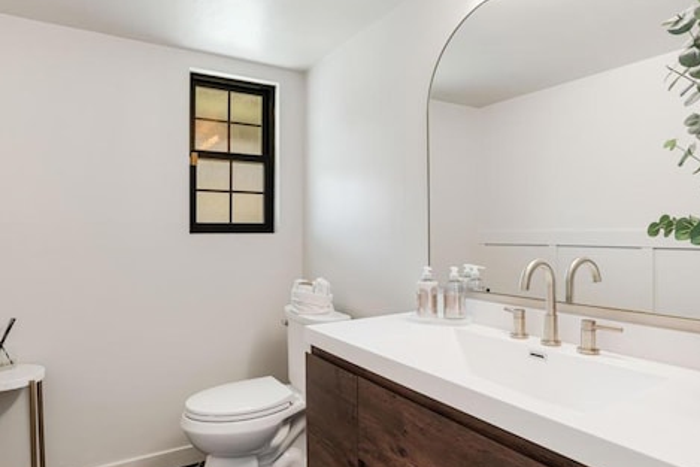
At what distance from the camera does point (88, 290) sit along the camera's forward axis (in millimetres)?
2310

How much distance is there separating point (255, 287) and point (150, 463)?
1046 mm

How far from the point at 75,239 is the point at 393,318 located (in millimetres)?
1612

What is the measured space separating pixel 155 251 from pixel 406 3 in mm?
1723

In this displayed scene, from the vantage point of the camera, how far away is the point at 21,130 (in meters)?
2.17

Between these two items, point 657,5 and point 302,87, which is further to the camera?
point 302,87

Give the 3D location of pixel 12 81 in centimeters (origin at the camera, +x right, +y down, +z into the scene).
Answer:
(-155, -70, 215)

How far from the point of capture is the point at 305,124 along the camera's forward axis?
113 inches

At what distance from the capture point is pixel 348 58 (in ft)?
7.93

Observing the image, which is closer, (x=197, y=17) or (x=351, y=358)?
(x=351, y=358)

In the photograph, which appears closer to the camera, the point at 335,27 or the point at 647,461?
the point at 647,461

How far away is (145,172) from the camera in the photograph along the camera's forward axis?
2440 mm

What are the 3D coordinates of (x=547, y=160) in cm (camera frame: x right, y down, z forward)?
(62, -23, 149)

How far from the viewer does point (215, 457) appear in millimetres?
2047

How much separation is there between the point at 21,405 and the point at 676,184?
2.66 meters

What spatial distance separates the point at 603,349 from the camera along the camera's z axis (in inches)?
50.6

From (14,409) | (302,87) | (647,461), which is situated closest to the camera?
(647,461)

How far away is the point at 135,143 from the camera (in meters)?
2.41

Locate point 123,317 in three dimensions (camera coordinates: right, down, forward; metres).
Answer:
(-1.16, 0.42, 2.39)

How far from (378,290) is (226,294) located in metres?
0.96

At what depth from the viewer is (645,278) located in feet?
4.03

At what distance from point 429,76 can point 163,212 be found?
153 cm

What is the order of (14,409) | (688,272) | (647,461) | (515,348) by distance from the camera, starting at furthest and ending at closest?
(14,409)
(515,348)
(688,272)
(647,461)
